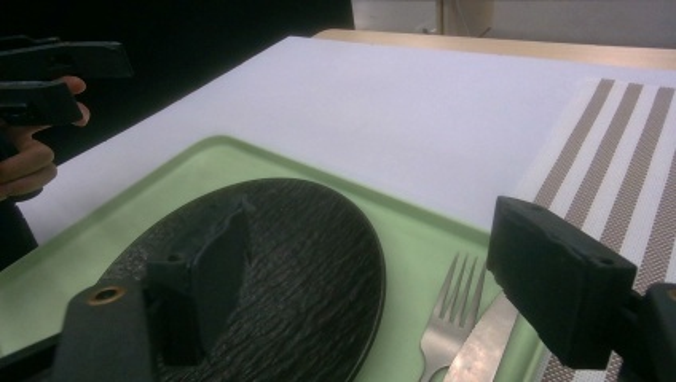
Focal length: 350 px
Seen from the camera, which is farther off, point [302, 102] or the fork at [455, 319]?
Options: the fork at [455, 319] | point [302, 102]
point [302, 102]
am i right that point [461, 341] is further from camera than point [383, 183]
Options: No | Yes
No
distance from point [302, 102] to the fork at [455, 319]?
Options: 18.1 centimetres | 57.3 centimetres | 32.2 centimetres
32.2 centimetres
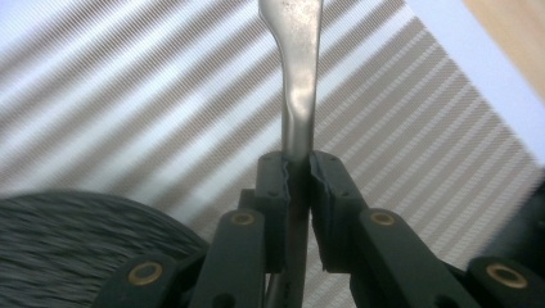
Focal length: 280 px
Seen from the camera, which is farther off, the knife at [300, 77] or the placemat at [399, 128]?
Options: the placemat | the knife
the placemat
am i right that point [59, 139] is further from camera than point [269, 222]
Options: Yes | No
Yes
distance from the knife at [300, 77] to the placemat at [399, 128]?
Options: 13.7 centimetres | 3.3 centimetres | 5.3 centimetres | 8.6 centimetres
13.7 centimetres
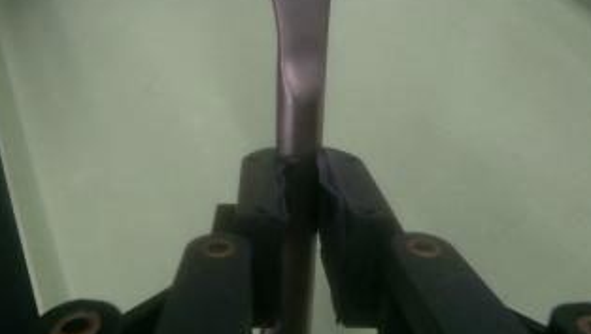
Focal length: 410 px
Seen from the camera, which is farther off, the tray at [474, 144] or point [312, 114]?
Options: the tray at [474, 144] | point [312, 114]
the tray at [474, 144]
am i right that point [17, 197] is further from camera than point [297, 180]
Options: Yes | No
Yes
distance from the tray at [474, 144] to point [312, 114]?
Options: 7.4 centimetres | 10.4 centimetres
10.4 centimetres
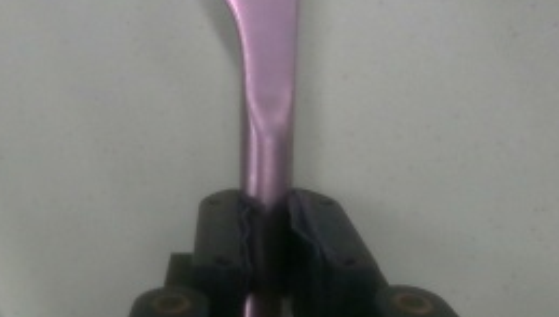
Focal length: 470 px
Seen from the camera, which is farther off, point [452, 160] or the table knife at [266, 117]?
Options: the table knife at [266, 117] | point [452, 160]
point [452, 160]
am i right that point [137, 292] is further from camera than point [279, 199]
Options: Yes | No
Yes
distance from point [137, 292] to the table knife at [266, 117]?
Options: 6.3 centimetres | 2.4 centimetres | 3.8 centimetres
6.3 centimetres
